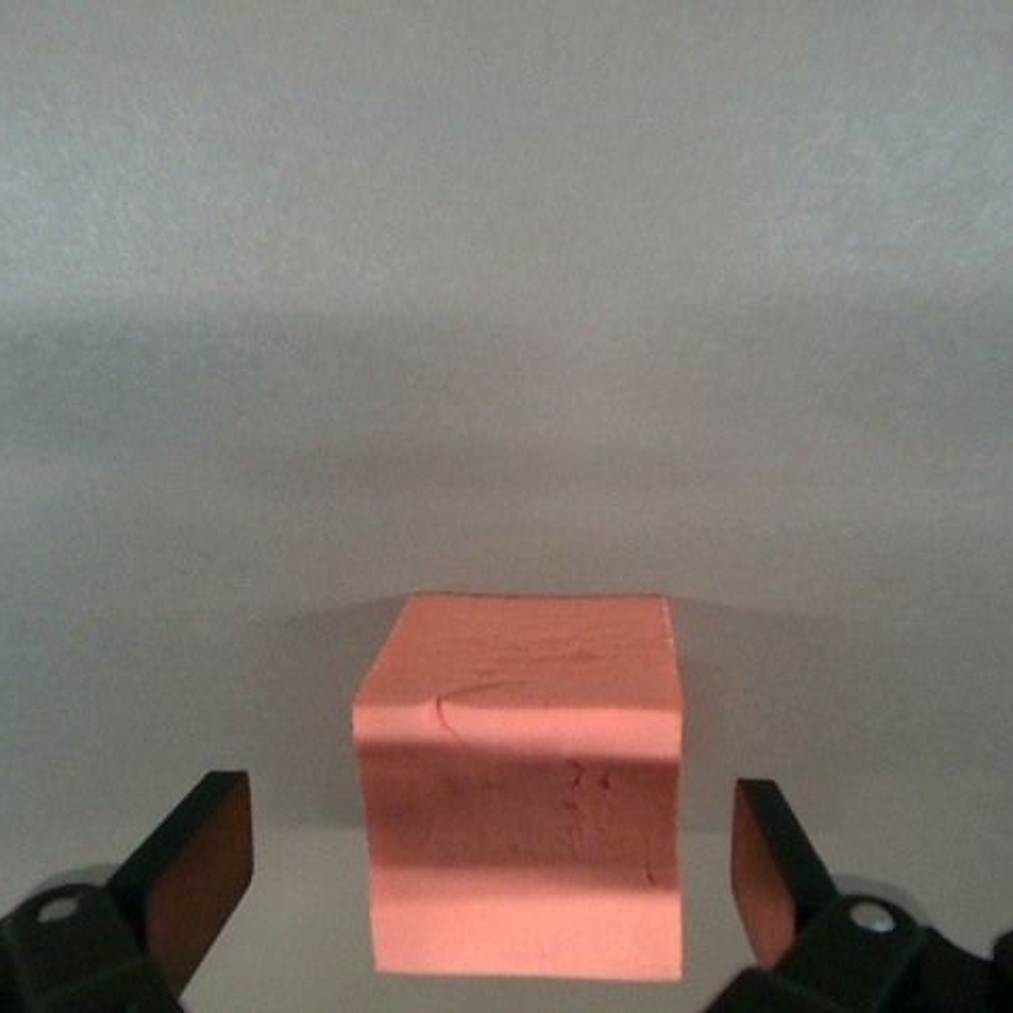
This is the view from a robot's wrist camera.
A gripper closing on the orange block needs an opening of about 2.2 in.
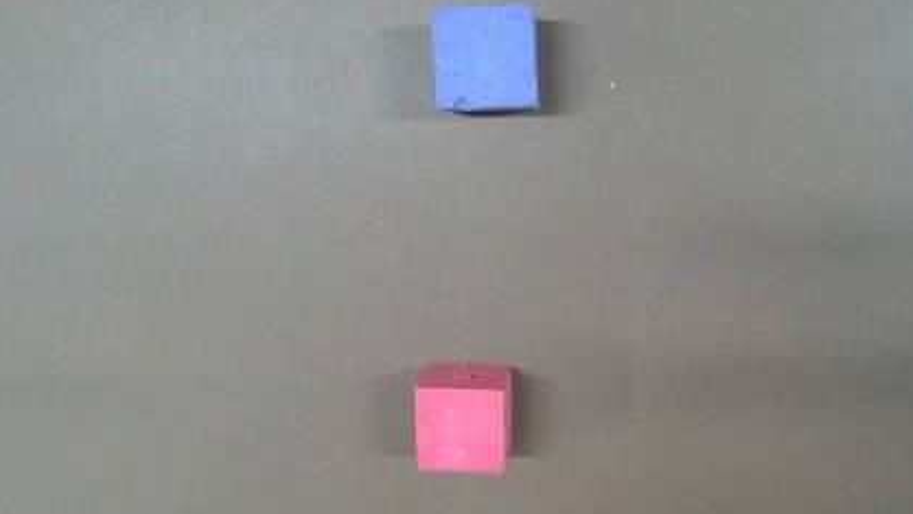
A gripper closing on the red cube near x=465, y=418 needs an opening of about 2.6 in.
